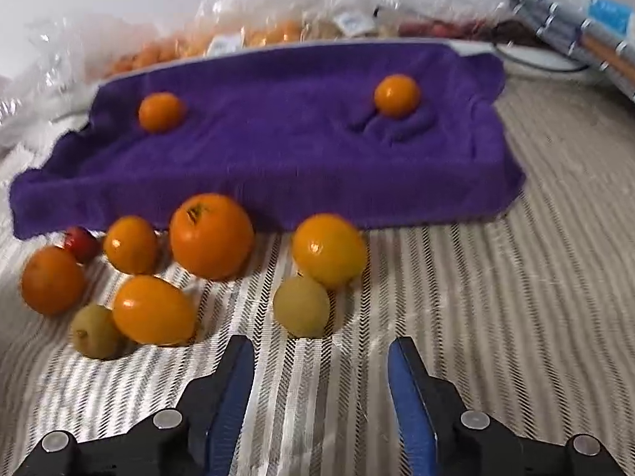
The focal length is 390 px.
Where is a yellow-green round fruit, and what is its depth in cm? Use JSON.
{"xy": [301, 303], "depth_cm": 15.6}
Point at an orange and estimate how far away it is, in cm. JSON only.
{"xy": [211, 232], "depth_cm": 17.3}
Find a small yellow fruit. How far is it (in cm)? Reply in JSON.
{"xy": [329, 247], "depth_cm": 16.4}
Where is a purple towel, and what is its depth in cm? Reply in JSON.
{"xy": [283, 131], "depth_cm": 27.8}
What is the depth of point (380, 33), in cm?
37.1
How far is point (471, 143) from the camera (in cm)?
20.6
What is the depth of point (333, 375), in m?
0.149
